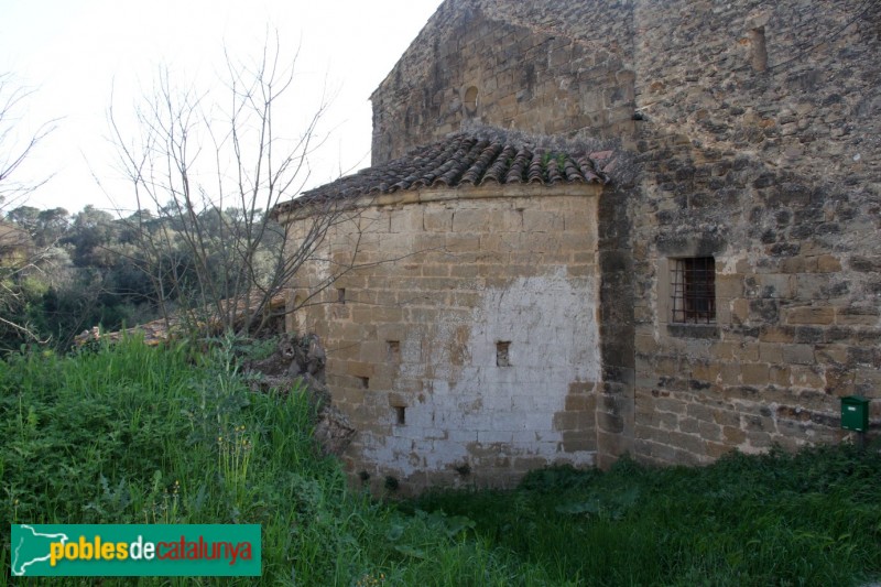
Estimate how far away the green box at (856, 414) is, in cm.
566.0
